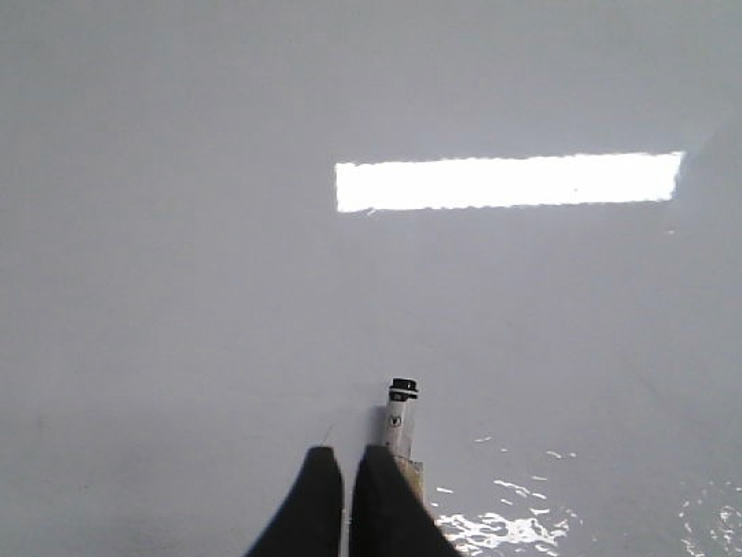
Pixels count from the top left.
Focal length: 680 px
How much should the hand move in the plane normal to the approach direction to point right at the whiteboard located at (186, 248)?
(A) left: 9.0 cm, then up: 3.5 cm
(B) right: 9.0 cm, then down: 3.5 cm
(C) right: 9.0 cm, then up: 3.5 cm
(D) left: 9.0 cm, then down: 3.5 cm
D
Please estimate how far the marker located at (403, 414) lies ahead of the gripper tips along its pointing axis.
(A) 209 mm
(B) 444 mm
A
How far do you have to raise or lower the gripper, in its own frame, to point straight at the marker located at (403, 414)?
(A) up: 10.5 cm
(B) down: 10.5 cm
B
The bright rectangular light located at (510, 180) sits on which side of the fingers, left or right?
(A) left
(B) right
B
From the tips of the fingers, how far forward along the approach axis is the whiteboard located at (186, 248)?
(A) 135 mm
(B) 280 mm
B
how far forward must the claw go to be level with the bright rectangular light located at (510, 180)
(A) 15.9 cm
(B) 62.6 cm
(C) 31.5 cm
C
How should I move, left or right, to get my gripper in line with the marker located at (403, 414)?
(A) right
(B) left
A
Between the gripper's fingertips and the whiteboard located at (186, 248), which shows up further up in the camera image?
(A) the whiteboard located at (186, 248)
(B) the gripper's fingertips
A
